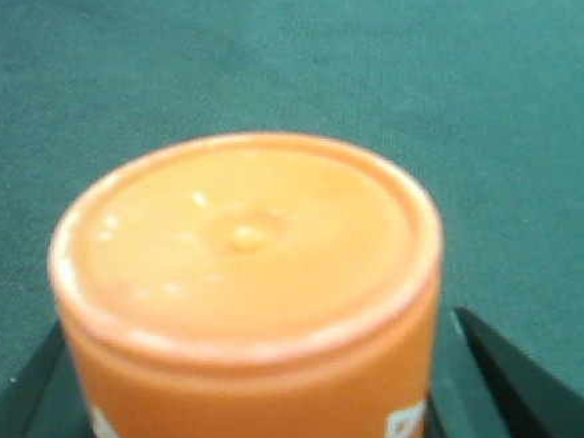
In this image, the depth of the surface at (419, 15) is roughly 545 millimetres.
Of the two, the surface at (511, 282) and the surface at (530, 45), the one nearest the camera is the surface at (511, 282).
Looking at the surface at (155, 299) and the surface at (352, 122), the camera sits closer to the surface at (155, 299).
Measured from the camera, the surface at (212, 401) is 64 millimetres away.
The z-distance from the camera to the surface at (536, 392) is 82 millimetres.
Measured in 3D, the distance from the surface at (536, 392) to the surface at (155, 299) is 47 millimetres.
